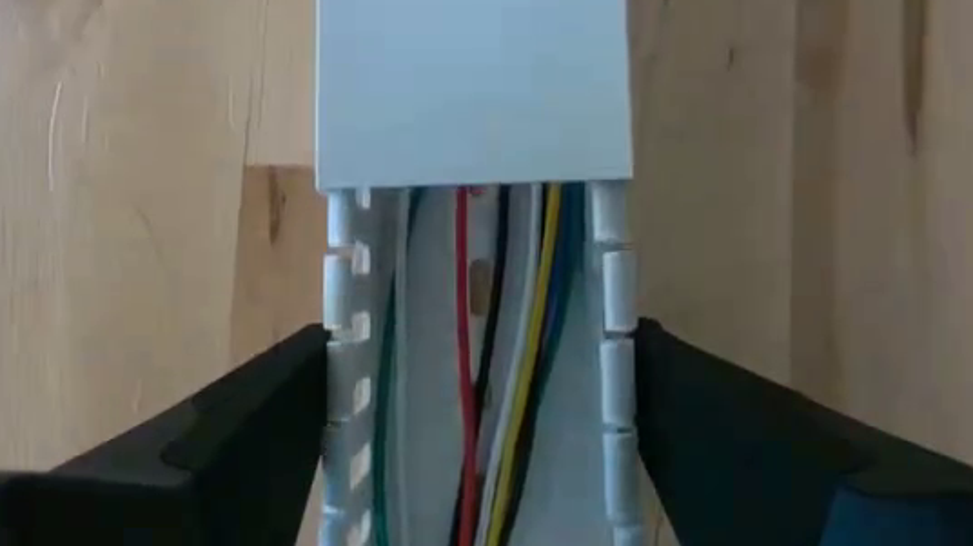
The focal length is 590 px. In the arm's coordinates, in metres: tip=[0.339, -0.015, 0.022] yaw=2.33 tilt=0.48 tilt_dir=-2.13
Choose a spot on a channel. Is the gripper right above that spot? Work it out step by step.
Channel: at (472, 370)
Spot straight below the gripper: (475, 349)
Gap right in the image ~ -0.001 m
Gap up in the image ~ -0.005 m
Image right, in the arm's axes = (cos(yaw), sin(yaw)) = (cos(2.33), sin(2.33)) = (-0.688, 0.725)
Image up, in the arm's axes = (-sin(yaw), cos(yaw)) = (-0.725, -0.688)
Move = gap right * image right + gap up * image up = -0.001 * (-0.688, 0.725) + (-0.005) * (-0.725, -0.688) = (0.004, 0.003) m
New position = tip + move = (0.339, -0.015) + (0.004, 0.003) = (0.343, -0.012) m
Distance to move = sqrt(0.004**2 + 0.003**2) = 0.005 m
Lined up (within 0.02 m)? 0.005 < 0.02, so yes
